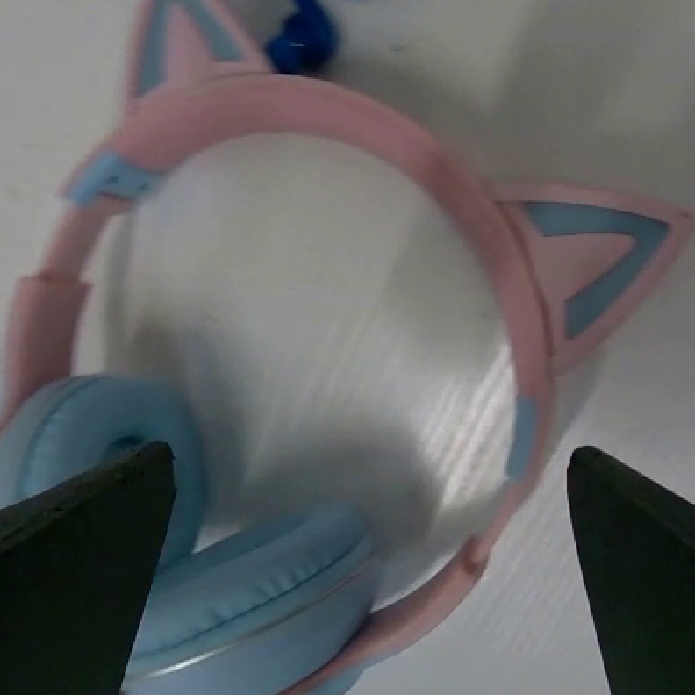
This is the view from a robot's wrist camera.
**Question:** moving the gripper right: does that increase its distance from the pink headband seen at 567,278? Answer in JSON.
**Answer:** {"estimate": false}

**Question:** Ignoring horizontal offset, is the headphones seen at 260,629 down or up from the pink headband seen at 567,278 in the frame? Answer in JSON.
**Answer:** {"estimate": "down"}

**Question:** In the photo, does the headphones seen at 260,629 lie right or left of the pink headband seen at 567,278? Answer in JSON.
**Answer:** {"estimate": "left"}

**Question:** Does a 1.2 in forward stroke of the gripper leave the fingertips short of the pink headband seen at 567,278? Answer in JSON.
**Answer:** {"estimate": true}

